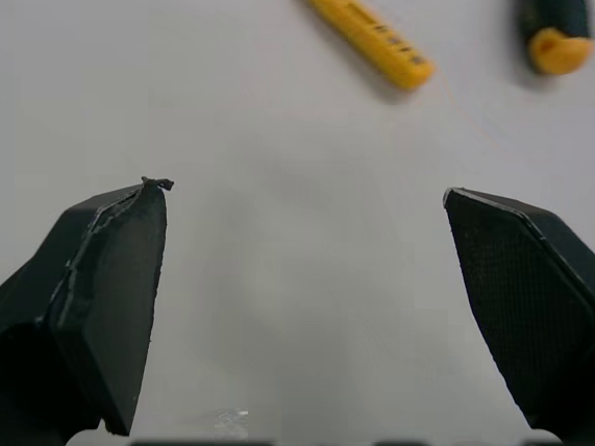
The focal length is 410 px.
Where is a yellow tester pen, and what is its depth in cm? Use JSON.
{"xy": [400, 63], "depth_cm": 18.3}
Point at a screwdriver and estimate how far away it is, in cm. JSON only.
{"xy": [555, 31], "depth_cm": 18.9}
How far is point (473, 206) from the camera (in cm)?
8.5
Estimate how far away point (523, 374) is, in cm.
6.9
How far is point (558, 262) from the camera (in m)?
0.062
